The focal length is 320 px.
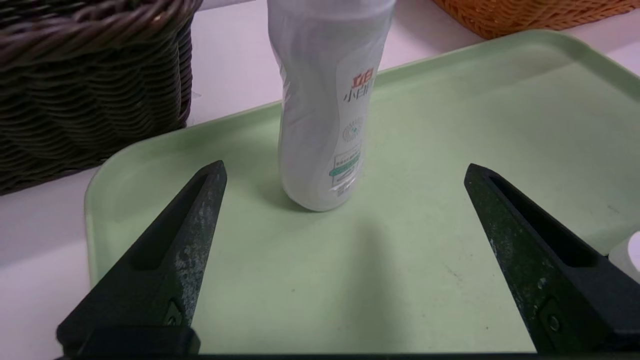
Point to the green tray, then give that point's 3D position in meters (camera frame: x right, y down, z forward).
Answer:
(450, 260), at (0.068, 0.041, 0.168)

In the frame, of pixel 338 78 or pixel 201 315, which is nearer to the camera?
pixel 338 78

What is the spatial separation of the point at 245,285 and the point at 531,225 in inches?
4.89

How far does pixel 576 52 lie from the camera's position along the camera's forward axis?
272 millimetres

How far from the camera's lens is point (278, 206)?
7.28 inches

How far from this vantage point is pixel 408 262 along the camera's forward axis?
0.549 feet

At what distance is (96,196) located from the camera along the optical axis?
175 mm

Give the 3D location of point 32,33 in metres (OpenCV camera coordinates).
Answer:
(-0.098, -0.051, 0.109)

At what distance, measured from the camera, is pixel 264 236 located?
174 mm

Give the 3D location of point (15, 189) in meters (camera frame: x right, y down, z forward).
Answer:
(-0.172, 0.004, 0.181)

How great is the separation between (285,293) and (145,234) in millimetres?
89

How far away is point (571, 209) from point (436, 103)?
4.33 inches

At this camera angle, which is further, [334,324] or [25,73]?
[334,324]

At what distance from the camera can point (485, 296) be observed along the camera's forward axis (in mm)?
158

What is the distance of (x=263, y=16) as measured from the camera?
312mm

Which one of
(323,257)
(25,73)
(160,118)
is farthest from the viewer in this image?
(160,118)

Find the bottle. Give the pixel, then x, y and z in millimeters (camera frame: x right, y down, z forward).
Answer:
(325, 109), at (2, -26, 118)

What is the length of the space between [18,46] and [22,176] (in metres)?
0.099

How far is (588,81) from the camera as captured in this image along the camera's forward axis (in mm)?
261
